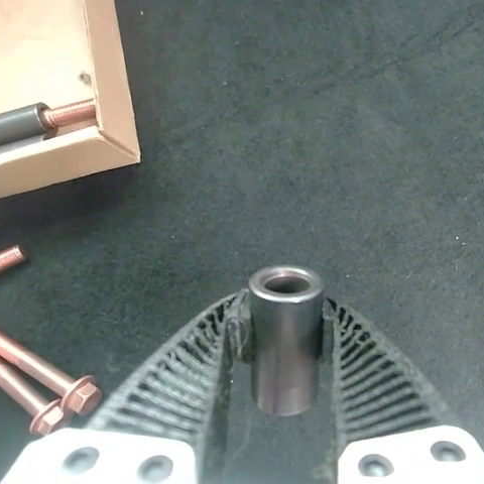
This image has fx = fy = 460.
> Would a gripper entering from the right border of the photo reach the brown cardboard box at (51, 52) sooner than one entering from the left border?
No
> Would nudging the camera leftward bring the brown cardboard box at (51, 52) closer to the middle of the view?
Yes
> If x were measured leftward from the right edge, which of the copper-coloured flanged bolt at (81, 395) and the image centre would have the higher x, the object or the centre?
The object
